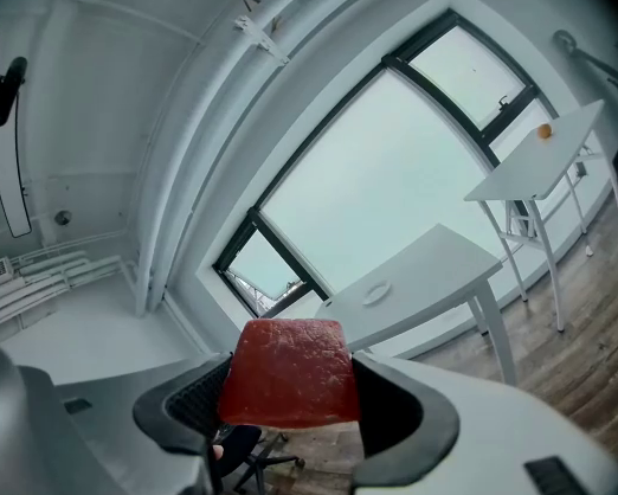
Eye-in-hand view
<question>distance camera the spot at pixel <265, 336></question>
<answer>Somewhere near 9.7 centimeters.</answer>
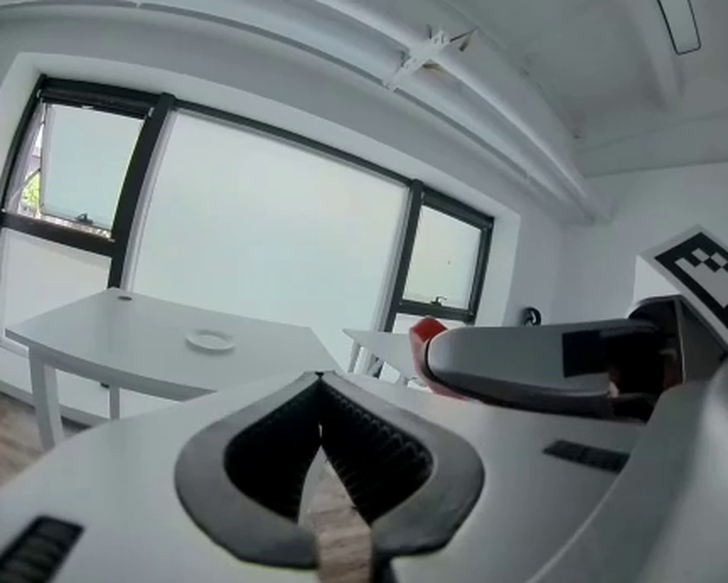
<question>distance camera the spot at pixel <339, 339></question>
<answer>Somewhere near 163.9 centimeters.</answer>
